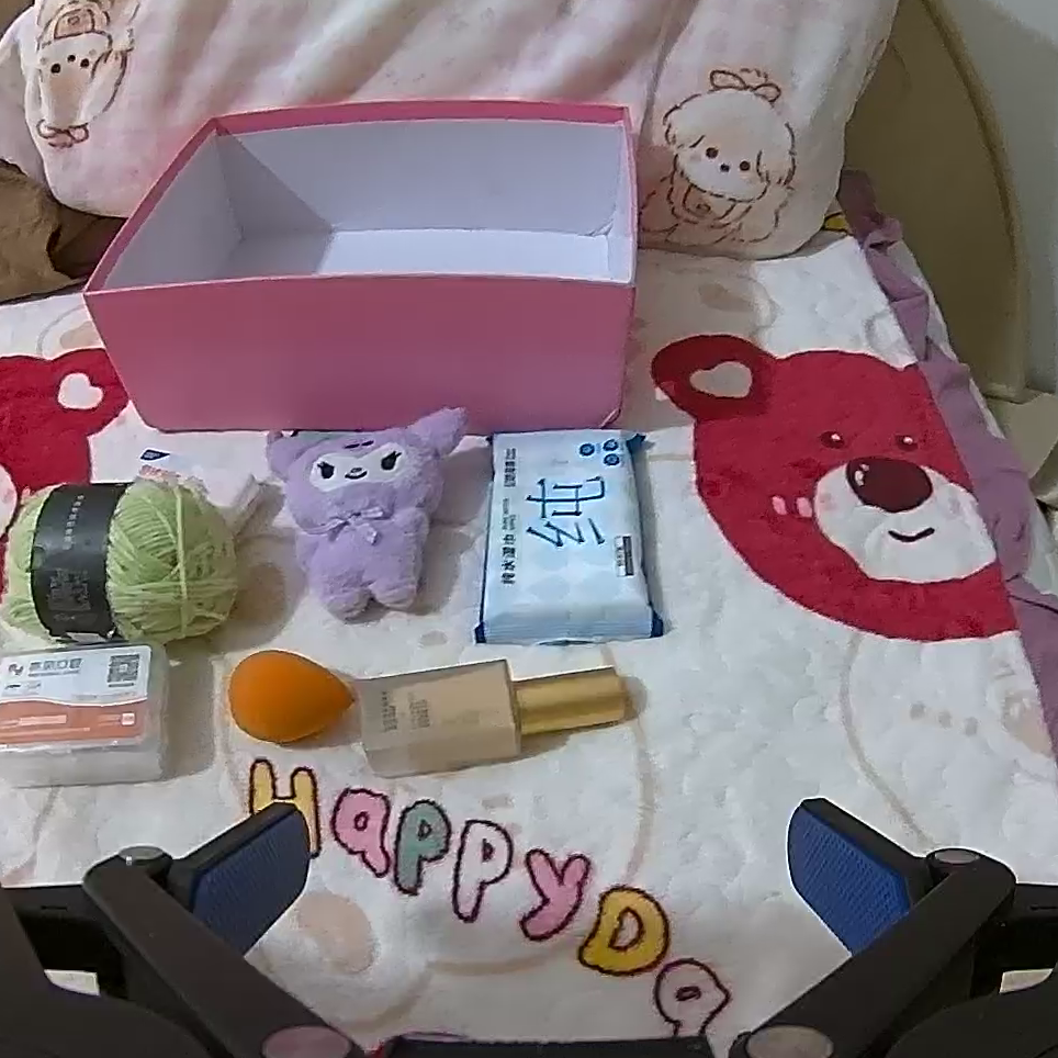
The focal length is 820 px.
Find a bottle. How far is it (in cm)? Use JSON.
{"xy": [432, 721], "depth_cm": 32.5}
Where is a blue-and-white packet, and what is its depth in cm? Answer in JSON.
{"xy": [566, 563], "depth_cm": 38.3}
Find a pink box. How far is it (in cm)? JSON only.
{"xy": [352, 211], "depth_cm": 52.3}
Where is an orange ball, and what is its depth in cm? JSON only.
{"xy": [285, 697], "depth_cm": 32.6}
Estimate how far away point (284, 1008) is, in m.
0.062
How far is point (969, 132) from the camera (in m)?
0.571
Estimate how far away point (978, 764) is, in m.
0.335
